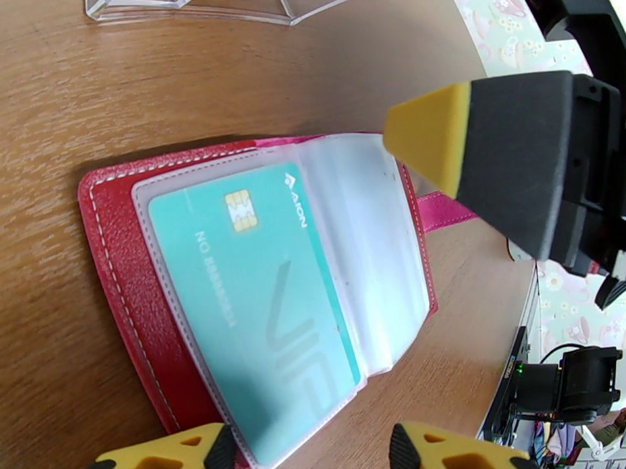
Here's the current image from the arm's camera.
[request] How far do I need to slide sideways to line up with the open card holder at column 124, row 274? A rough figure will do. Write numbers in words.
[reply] five centimetres left
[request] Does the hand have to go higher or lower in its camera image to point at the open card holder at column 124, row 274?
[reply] up
